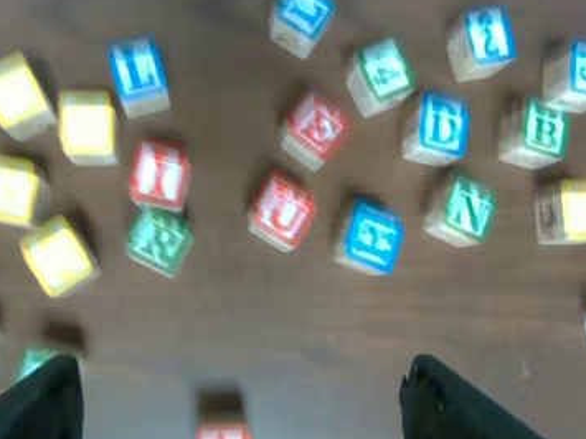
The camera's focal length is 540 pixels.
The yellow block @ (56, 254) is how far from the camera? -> 30.8 centimeters
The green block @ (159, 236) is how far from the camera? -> 31.6 centimeters
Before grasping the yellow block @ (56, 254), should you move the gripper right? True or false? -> false
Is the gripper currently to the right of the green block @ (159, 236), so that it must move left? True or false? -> true
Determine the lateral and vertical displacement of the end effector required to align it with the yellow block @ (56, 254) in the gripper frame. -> 10.4 centimeters left, 9.3 centimeters down
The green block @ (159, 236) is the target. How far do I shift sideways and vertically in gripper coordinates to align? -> 4.6 centimeters left, 8.8 centimeters down
